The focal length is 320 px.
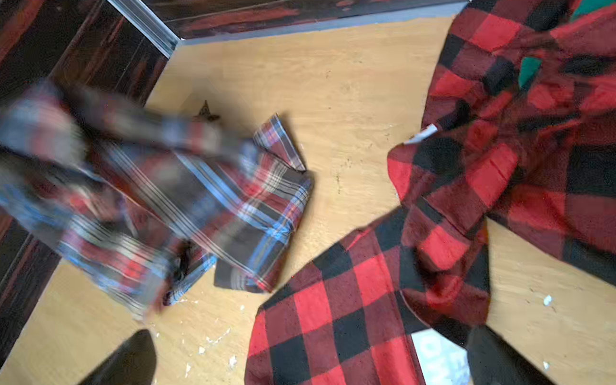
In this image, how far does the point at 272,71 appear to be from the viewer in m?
0.522

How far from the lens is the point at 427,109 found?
34.7 centimetres

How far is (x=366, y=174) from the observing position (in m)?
0.378

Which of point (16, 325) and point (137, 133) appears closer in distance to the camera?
point (137, 133)

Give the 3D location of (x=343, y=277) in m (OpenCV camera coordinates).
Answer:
(0.037, 0.081, 0.345)

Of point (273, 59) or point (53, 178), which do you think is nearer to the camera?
point (53, 178)

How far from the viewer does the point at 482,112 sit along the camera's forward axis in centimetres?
32.0

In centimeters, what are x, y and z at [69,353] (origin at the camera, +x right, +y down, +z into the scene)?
(-37.2, 23.3, 51.9)

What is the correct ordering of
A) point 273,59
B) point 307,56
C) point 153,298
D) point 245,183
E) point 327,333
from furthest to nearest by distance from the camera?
point 273,59 > point 307,56 > point 153,298 > point 245,183 > point 327,333

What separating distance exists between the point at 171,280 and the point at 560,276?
1.416 feet

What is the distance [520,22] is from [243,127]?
38.0 centimetres

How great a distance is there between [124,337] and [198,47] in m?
0.525

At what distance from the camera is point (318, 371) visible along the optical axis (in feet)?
1.057

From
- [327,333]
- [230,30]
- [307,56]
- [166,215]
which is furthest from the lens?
[230,30]

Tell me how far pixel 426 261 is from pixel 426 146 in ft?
0.321

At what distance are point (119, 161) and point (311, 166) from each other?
22.2cm

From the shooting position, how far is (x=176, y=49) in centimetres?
71.0

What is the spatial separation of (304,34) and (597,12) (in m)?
0.392

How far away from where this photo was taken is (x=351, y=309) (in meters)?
0.331

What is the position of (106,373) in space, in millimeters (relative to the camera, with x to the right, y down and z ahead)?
(-47, 39, 78)

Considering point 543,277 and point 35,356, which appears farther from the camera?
point 35,356

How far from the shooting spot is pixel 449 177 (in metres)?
0.256

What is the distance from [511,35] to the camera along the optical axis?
315 mm
